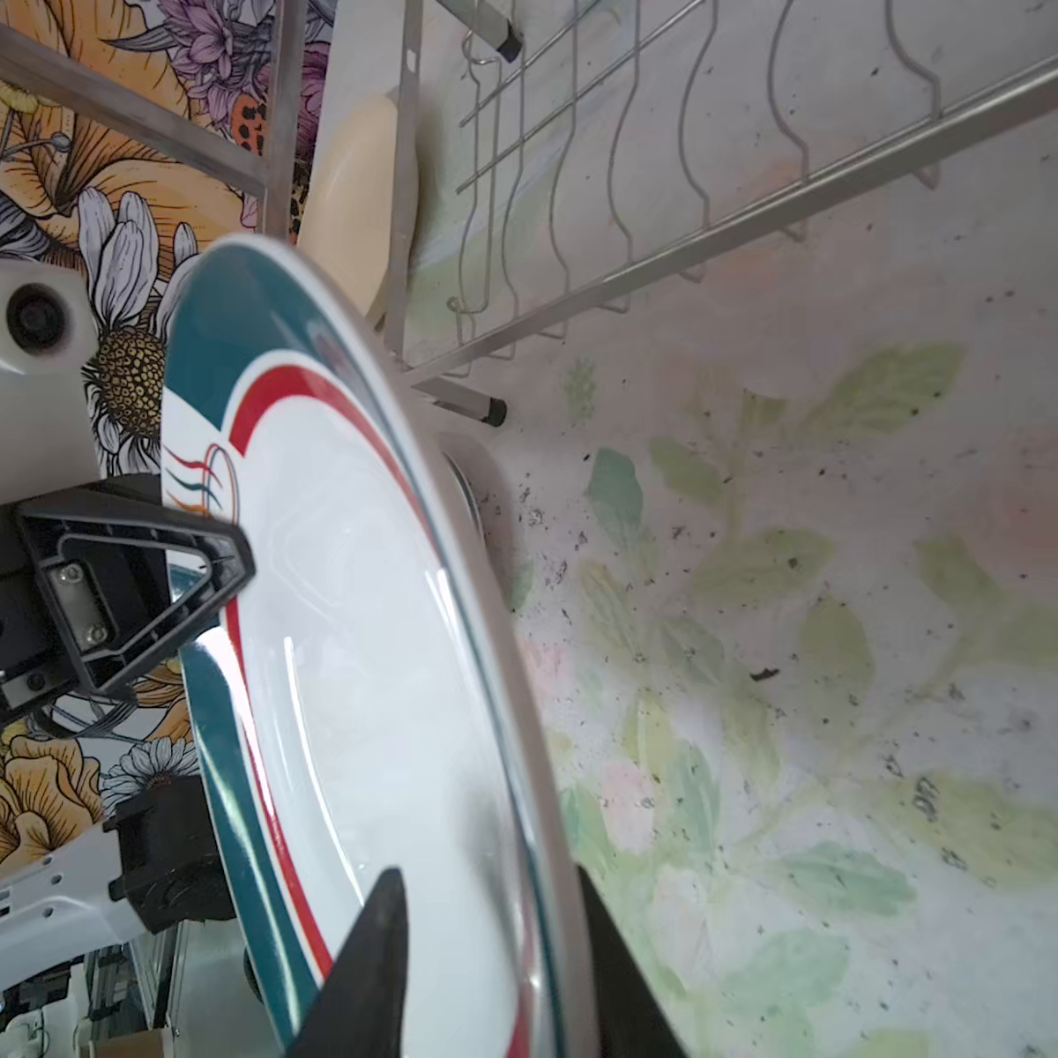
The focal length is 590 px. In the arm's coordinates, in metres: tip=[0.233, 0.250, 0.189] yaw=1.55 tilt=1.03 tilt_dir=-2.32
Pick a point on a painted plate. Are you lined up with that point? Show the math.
Painted plate: at (293, 424)
Where the gripper would land if lowered straight down: (869, 761)
Gap right in the image ~ -0.046 m
Gap up in the image ~ 0.084 m
Image right, in the arm's axes = (cos(yaw), sin(yaw)) = (cos(1.55), sin(1.55)) = (0.021, 1.000)
Image up, in the arm's axes = (-sin(yaw), cos(yaw)) = (-1.000, 0.021)
Move = gap right * image right + gap up * image up = -0.046 * (0.021, 1.000) + 0.084 * (-1.000, 0.021) = (-0.085, -0.044) m
Target = tip + move = (0.233, 0.250) + (-0.085, -0.044) = (0.148, 0.206) m
Length of the move = sqrt((-0.085)**2 + (-0.044)**2) = 0.096 m
Lined up (within 0.02 m)? 0.096 >= 0.02, so no
